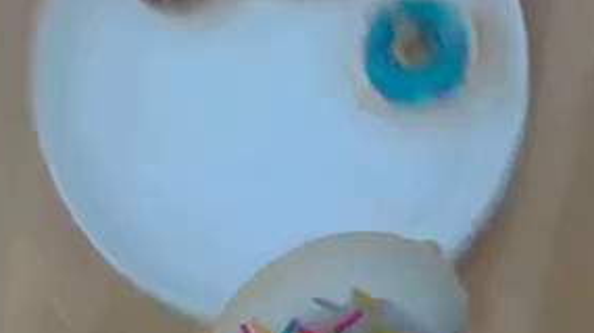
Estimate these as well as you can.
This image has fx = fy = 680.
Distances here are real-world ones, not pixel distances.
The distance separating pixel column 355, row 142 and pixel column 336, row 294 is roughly 19 cm.
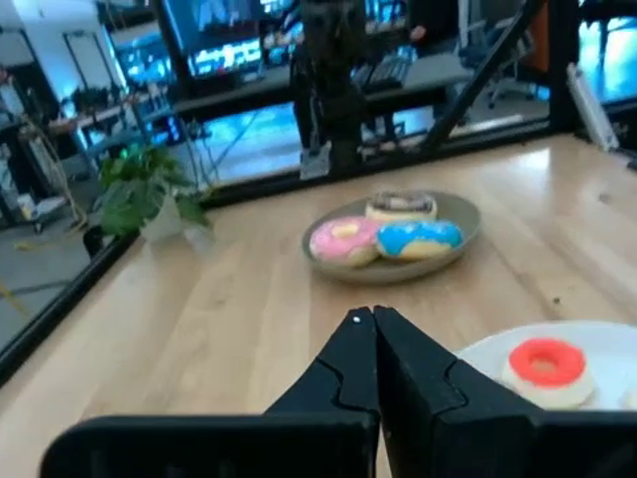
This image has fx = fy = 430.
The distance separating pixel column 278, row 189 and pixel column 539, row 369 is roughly 54 cm.
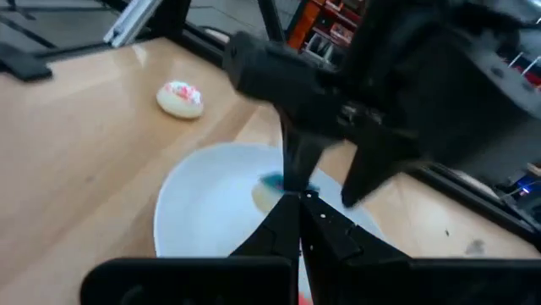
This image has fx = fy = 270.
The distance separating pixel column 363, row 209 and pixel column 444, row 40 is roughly 19 cm.
